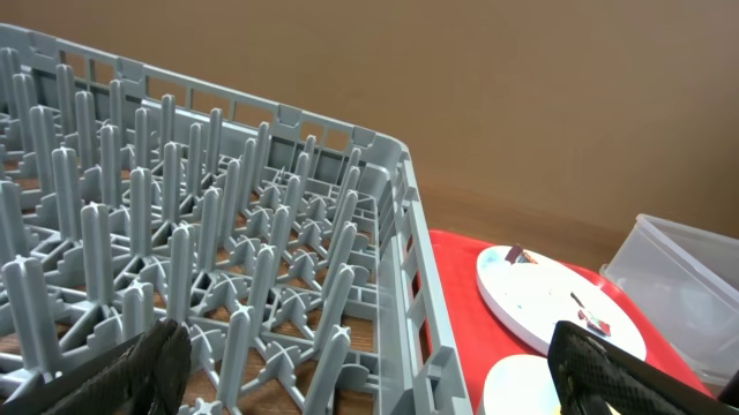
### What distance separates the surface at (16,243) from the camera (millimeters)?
It's roughly 232 mm from the lens.

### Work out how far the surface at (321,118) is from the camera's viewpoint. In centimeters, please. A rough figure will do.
Approximately 45 cm.

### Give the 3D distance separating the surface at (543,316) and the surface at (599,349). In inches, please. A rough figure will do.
My estimate is 14 in.

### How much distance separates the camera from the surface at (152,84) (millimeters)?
About 455 mm.

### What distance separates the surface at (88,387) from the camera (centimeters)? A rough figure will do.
I'd say 6 cm.

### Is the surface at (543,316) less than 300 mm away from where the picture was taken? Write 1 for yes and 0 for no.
0

